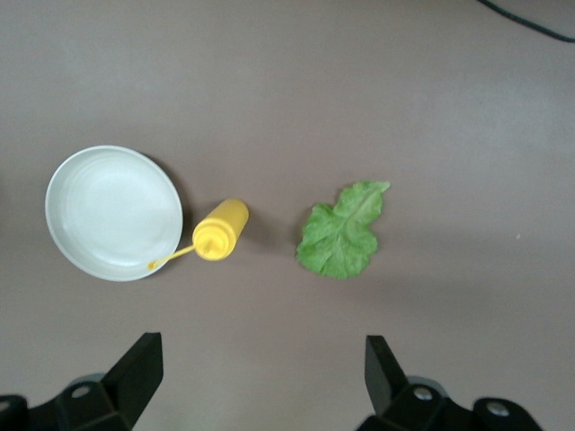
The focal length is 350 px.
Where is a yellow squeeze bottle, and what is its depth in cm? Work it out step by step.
Location: (216, 233)
Endpoints: (193, 232), (216, 259)
Apparent size = sqrt((216 - 193)**2 + (259 - 232)**2) = 35 px
Actual size ~ 3.9 cm
Depth = focal length * actual size / apparent size = 350 * 3.9 / 35 = 39.0 cm
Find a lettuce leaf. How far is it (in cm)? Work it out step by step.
Location: (336, 247)
Endpoints: (331, 276), (349, 188)
Apparent size = sqrt((349 - 331)**2 + (276 - 188)**2) = 90 px
Actual size ~ 13.8 cm
Depth = focal length * actual size / apparent size = 350 * 13.8 / 90 = 53.7 cm
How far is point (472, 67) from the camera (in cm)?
47.3
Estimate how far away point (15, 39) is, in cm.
47.1
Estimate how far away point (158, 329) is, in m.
0.57
